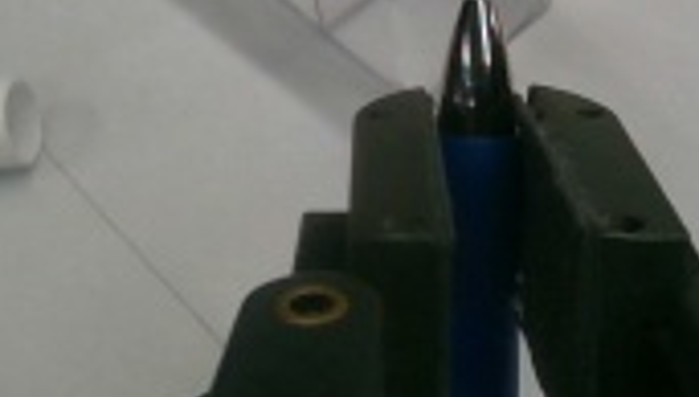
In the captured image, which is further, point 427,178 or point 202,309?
point 202,309

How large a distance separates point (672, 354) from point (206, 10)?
0.769 ft

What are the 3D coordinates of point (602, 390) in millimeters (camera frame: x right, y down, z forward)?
(22, 16, 77)

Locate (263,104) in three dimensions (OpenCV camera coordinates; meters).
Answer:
(-0.025, -0.028, 0.260)

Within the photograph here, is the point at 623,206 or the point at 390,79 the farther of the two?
the point at 390,79

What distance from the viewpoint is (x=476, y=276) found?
0.101 metres

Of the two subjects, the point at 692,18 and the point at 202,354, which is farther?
the point at 692,18

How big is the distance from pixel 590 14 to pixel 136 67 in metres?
0.139

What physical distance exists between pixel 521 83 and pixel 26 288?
0.477 feet

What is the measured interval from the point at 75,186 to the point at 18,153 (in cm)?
1.8

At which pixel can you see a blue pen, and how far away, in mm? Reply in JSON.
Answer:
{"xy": [476, 239], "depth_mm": 100}

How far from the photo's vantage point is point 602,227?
0.246ft

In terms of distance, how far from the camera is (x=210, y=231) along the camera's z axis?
0.242m

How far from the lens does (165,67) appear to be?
0.893 feet

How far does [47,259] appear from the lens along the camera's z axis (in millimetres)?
244

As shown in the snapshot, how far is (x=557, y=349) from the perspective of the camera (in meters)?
0.084

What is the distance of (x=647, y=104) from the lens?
243 mm

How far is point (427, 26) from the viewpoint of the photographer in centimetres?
23.2
